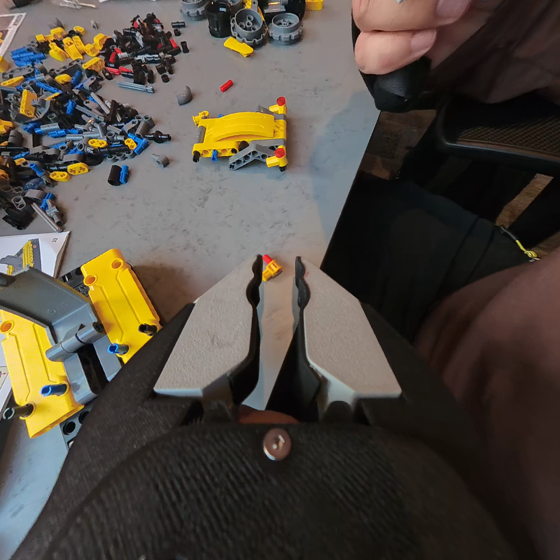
<question>Please compare the smaller yellow sub-assembly located at [239, 136] and the black handle located at [400, 87] and say which is nearer to the camera. Answer in a sentence.</question>
<answer>The black handle is closest.</answer>
<question>Which sits closer to the camera, point [383, 351] or the grey table located at [212, 212], in this frame? Tell me briefly.</question>
<answer>Point [383, 351], by the look of it.</answer>
<question>So how far is the grey table located at [212, 212] from the smaller yellow sub-assembly located at [239, 136] (cm)? A rough figure will do. Answer in a sentence.</question>
<answer>That's roughly 7 cm.</answer>
<question>What is the distance between the camera and point [397, 264] (cm)? A rough figure will do. Answer in a sentence.</question>
<answer>It's about 26 cm away.</answer>
